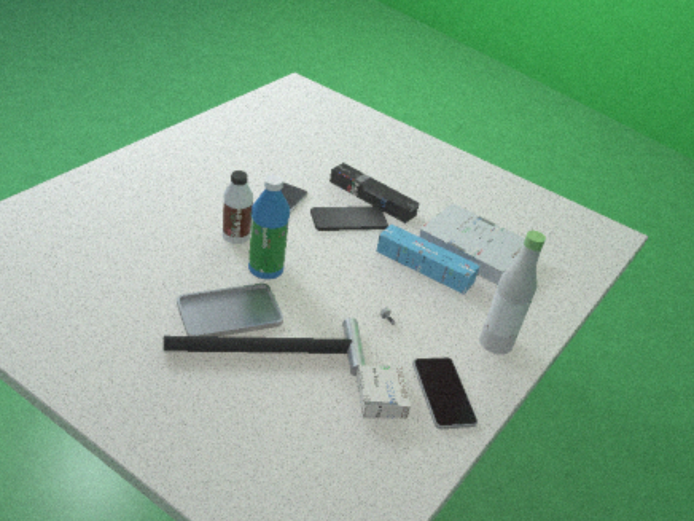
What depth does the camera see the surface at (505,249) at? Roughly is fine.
1.5 metres.
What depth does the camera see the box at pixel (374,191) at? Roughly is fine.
1.6 metres.
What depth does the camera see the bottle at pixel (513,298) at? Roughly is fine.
1.2 metres.
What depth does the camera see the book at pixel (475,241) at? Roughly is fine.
1.5 metres.
